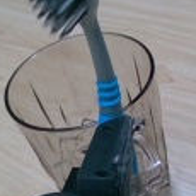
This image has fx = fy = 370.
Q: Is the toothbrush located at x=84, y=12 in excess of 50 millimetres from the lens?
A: Yes
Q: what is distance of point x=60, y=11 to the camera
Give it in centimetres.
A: Somewhere near 10.5 centimetres.
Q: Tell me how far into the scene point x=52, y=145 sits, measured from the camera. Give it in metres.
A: The camera is 0.172 metres from point x=52, y=145.
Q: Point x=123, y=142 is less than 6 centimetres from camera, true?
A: No
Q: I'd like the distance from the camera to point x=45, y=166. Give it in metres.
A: Approximately 0.197 metres.
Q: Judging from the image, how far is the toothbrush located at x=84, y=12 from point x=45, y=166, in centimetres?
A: Approximately 10.7 centimetres.
